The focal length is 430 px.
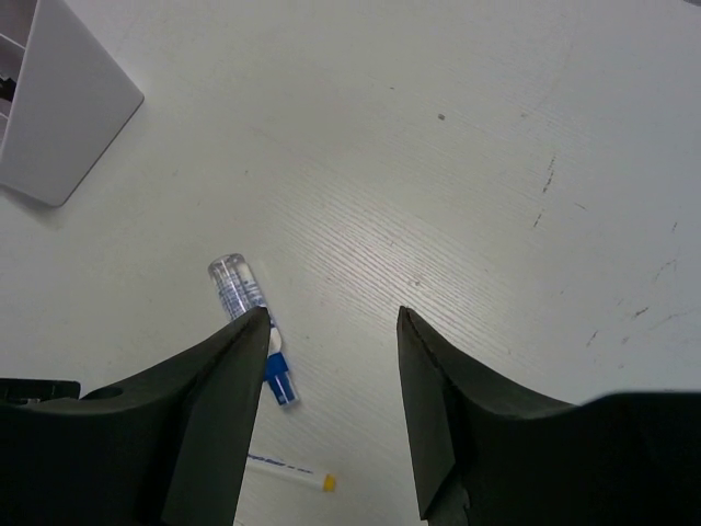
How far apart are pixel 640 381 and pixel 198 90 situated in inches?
18.53

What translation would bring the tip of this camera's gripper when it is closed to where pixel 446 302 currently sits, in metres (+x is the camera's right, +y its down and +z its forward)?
(0.085, 0.011, 0.204)

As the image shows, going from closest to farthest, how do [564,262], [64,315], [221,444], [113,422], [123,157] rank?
[113,422]
[221,444]
[564,262]
[64,315]
[123,157]

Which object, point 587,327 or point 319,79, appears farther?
point 319,79

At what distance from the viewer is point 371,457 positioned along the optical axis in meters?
0.331

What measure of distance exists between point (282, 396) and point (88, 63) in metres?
0.323

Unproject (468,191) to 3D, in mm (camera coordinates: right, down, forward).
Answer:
(103, -68, 375)

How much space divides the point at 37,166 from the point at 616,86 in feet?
1.702

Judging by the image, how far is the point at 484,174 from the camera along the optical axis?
1.236ft

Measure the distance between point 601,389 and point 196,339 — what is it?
330 millimetres

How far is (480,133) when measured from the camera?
387 millimetres

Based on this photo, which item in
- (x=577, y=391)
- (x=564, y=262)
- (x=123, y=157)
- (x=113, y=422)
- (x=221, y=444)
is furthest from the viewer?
(x=123, y=157)

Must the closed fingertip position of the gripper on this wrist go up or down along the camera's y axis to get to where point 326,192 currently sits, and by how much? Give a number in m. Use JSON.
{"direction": "up", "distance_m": 0.086}

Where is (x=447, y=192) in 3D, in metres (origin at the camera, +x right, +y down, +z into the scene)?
(0.085, -0.068, 0.376)

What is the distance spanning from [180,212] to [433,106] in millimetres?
255

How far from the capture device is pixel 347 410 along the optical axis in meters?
0.341

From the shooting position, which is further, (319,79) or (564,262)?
(319,79)

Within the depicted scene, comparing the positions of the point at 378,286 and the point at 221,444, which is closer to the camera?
the point at 221,444

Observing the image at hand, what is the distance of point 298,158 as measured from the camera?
399mm

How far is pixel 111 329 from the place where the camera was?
37.7 centimetres

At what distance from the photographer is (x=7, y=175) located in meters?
0.352

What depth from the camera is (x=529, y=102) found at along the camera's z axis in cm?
38.9

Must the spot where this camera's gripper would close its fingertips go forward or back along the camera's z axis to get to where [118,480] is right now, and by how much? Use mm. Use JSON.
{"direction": "back", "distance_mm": 91}

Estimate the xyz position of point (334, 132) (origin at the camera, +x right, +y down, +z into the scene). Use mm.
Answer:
(-15, -129, 401)

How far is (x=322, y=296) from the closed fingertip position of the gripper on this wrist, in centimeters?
21.7

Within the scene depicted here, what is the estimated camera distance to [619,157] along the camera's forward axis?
369mm

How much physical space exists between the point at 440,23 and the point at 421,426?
427 millimetres
